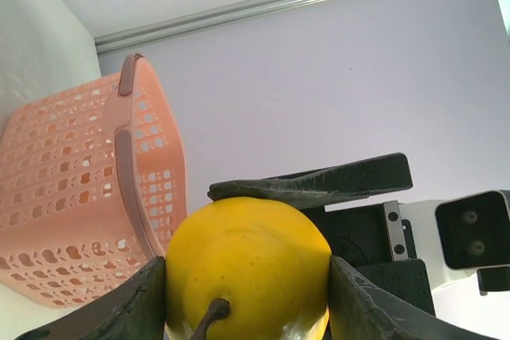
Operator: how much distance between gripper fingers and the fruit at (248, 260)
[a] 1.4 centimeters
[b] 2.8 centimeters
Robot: b
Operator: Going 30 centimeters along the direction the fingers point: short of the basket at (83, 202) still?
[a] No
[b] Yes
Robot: a
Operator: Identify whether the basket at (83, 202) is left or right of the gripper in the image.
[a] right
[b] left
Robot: b
